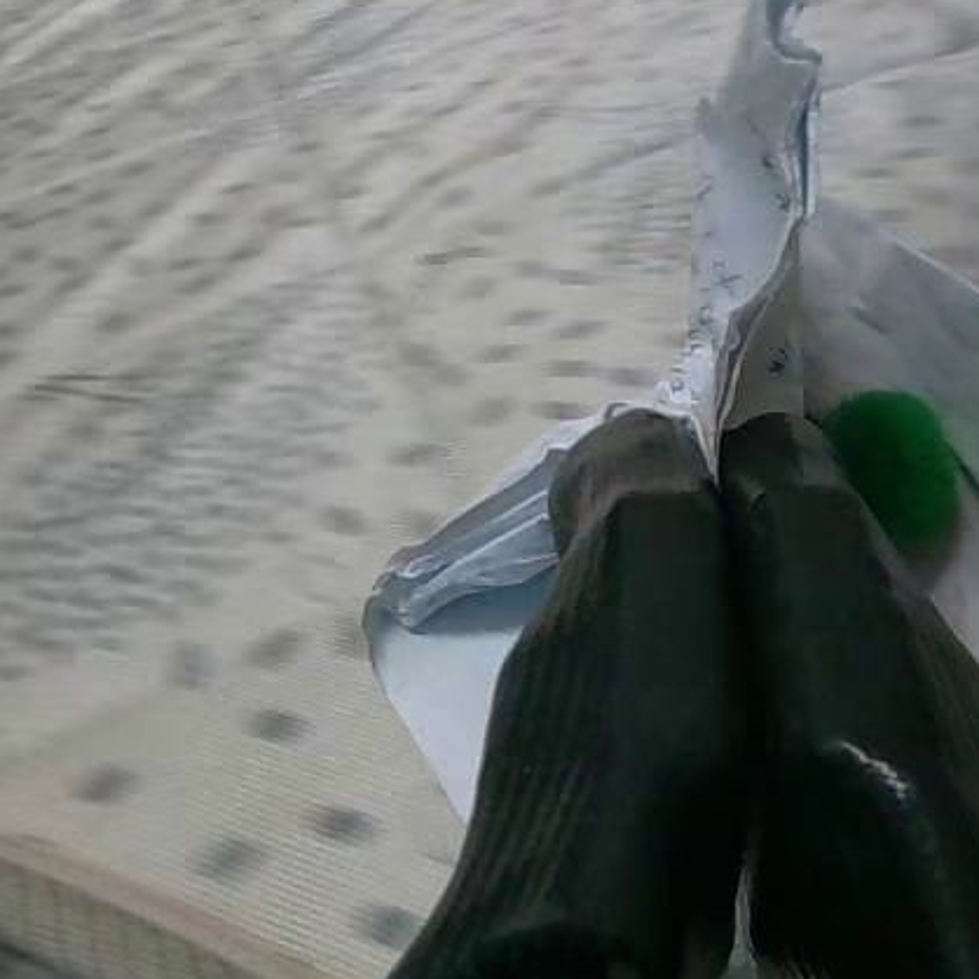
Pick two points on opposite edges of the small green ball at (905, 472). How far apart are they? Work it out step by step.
Real size ~ 2.3 cm
Endpoints: (864, 393), (944, 544)
Apparent size = sqrt((944 - 864)**2 + (544 - 393)**2) = 171 px
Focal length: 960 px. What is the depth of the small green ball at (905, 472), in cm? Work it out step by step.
Depth = focal length * real size / apparent size = 960 * 2.3 / 171 = 12.9 cm
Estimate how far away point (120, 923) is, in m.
0.124
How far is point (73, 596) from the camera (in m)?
0.164
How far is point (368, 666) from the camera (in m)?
0.142
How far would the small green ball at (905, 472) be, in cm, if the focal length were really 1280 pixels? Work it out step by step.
Depth = focal length * real size / apparent size = 1280 * 2.3 / 171 = 17.2 cm
